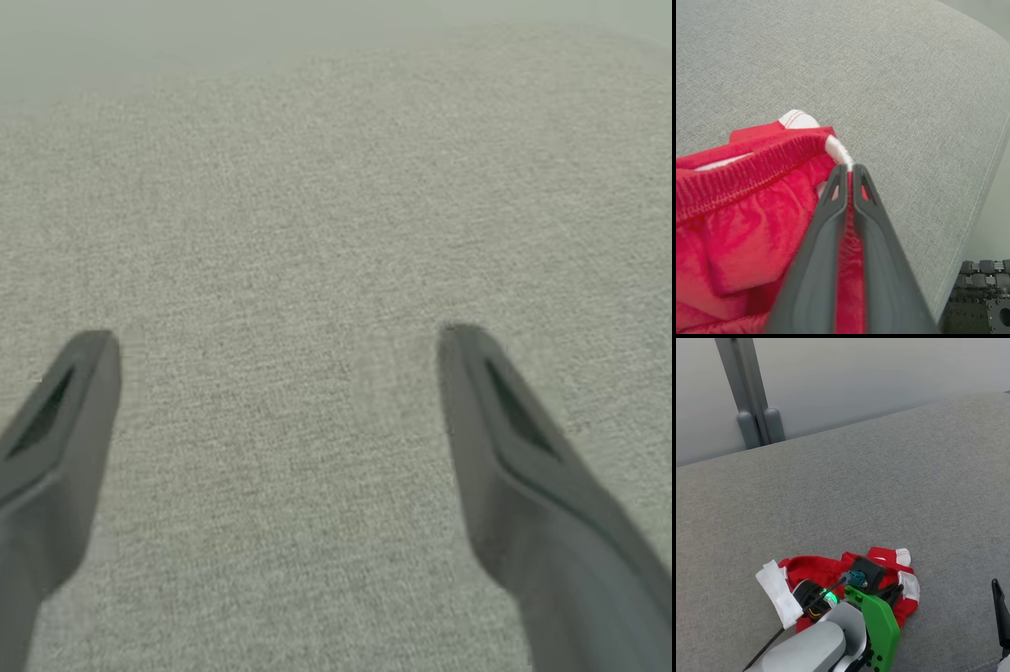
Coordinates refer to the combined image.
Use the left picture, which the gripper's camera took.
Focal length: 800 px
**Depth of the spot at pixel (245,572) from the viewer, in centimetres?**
20.0 cm

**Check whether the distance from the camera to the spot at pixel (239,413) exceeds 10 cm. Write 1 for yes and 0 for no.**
1

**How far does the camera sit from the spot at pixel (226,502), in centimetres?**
21.3 cm

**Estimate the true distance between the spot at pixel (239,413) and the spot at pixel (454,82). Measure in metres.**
0.265 m

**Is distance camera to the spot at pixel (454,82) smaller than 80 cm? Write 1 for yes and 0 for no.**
1

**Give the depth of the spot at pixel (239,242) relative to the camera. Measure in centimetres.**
29.8 cm

